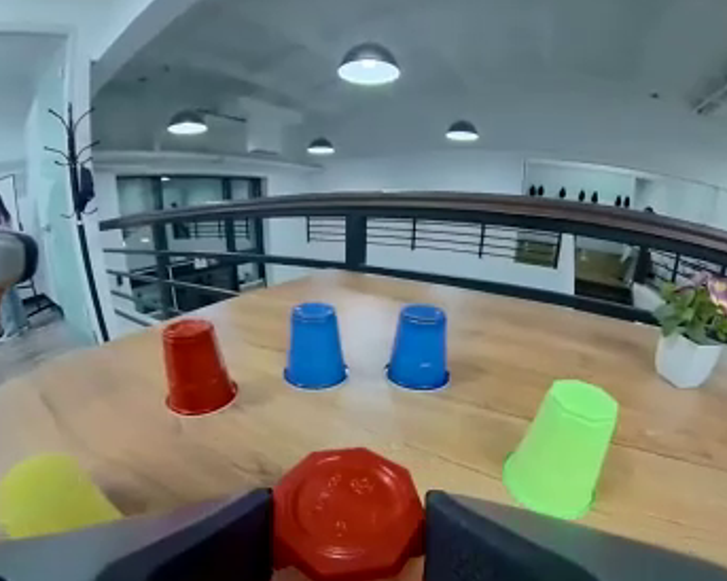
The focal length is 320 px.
spatial distance the surface at x=458, y=68 to the surface at x=128, y=490: 576.7 centimetres
depth reading for the surface at x=128, y=490: 16.9 centimetres
the surface at x=128, y=312 depth (from camera): 223.8 centimetres
